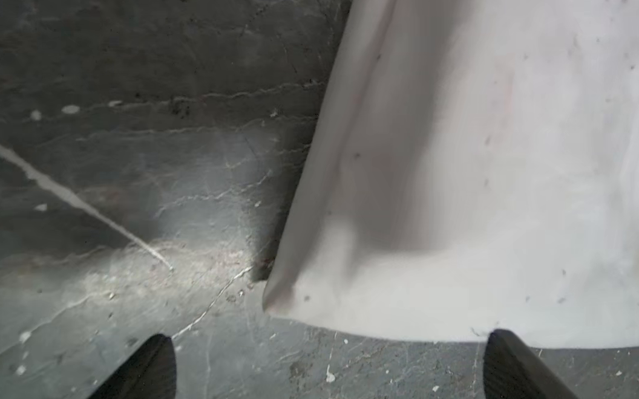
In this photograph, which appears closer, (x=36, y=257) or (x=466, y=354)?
(x=36, y=257)

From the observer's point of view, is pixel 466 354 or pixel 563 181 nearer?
pixel 563 181

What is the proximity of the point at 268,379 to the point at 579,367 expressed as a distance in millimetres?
188

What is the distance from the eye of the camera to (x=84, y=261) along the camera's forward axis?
116 mm

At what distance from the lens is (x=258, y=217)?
131 mm

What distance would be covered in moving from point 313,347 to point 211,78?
0.322 feet

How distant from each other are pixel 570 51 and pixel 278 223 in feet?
0.348

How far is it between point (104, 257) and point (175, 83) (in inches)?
1.94

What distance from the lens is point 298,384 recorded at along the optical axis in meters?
0.162

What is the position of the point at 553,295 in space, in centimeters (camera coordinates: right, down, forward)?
(10.2, 3.8, 18.1)

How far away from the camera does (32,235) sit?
108mm

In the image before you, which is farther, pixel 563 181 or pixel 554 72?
pixel 563 181

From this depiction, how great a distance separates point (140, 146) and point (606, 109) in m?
0.152

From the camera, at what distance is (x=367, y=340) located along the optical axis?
168 mm

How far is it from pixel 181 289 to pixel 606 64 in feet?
0.506

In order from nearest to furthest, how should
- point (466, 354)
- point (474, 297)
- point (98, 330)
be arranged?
point (98, 330), point (474, 297), point (466, 354)

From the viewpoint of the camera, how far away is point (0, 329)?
114 millimetres

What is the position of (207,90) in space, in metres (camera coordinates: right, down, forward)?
(-0.031, -0.029, 0.111)

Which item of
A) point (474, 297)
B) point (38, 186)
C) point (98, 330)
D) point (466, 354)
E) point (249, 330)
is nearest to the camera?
point (38, 186)

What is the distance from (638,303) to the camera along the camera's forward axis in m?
0.201

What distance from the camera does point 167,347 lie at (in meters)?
0.092

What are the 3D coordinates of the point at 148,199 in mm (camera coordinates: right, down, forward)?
(-48, -1, 116)

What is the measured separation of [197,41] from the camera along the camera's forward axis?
105mm
